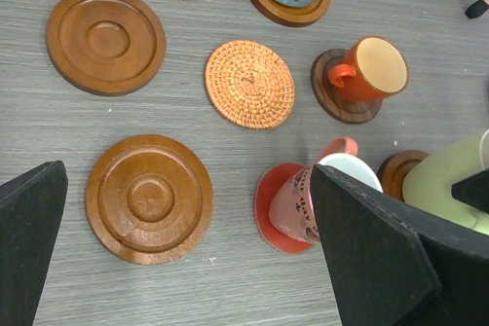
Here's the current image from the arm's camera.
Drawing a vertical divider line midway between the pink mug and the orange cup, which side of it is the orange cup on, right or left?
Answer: Right
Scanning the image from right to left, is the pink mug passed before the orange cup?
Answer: No
